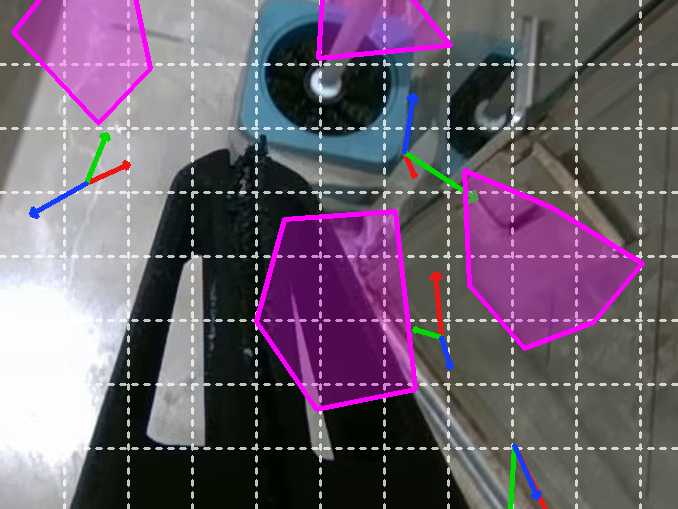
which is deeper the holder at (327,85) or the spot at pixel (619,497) The spot at pixel (619,497)
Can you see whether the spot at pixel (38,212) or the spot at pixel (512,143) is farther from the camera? The spot at pixel (38,212)
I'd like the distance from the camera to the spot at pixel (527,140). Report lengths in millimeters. Around 396 mm
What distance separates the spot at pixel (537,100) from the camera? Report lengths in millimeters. Around 389 mm
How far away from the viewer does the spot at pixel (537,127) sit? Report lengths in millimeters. Around 387 mm
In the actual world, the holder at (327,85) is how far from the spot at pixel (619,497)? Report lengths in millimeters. Around 360 mm
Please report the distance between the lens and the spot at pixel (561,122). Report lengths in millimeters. Around 375 mm
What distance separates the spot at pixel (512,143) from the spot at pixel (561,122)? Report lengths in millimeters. Around 32 mm
